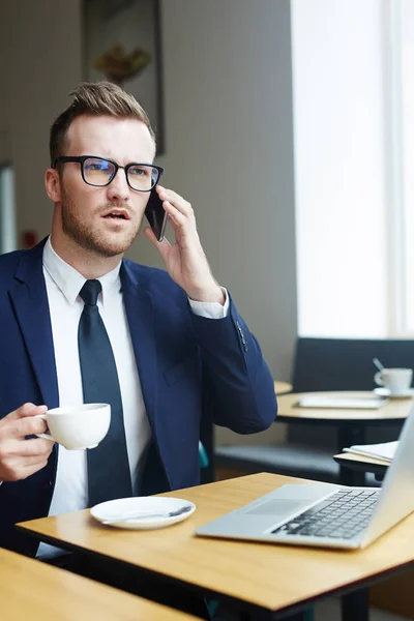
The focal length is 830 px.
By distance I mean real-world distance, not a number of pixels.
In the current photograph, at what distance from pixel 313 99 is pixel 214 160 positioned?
2.37 feet

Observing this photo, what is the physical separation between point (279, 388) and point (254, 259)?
1.15 meters

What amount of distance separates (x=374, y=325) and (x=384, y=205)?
580 mm

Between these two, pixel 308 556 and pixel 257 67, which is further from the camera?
pixel 257 67

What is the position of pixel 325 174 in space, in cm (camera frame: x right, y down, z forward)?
(58, -67, 408)

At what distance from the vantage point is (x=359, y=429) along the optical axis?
2.65 metres

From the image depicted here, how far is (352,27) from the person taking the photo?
13.2ft

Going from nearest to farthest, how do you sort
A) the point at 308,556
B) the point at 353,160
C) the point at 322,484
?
1. the point at 308,556
2. the point at 322,484
3. the point at 353,160

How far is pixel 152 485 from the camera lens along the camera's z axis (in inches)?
66.6

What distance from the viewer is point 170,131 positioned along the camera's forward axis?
193 inches

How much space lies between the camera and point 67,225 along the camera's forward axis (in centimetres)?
175

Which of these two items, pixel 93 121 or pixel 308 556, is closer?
pixel 308 556

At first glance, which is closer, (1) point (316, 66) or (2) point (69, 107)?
(2) point (69, 107)

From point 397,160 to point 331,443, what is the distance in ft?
4.52

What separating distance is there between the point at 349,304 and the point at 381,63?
1167 mm

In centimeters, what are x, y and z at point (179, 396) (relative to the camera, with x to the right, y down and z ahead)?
(-6, 18, 174)

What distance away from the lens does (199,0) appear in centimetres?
465

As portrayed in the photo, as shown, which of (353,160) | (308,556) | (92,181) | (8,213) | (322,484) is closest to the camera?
(308,556)

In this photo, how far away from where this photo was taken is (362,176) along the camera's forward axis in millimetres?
3998

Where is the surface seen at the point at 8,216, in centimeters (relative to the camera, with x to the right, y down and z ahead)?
(-159, -75, 664)

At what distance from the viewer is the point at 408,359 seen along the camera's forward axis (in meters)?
3.54

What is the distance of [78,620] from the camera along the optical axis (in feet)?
2.73

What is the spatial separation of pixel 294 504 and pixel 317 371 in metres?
2.74
